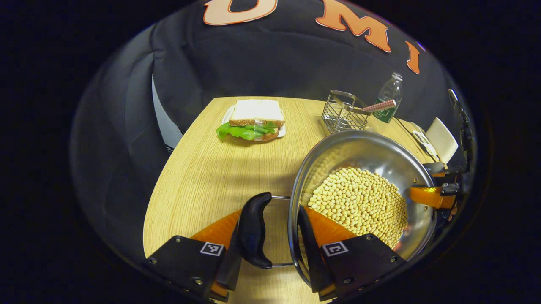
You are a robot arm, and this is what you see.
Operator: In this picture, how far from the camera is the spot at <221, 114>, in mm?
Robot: Around 325mm.
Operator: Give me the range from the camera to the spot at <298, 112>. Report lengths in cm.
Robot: 33.9cm or so.
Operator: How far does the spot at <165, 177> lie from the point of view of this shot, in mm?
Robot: The depth is 177mm.
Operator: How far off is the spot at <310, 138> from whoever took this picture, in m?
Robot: 0.263m or so.
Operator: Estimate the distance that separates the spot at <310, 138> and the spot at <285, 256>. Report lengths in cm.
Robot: Approximately 23.7cm.
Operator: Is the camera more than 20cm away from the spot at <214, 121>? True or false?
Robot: True.
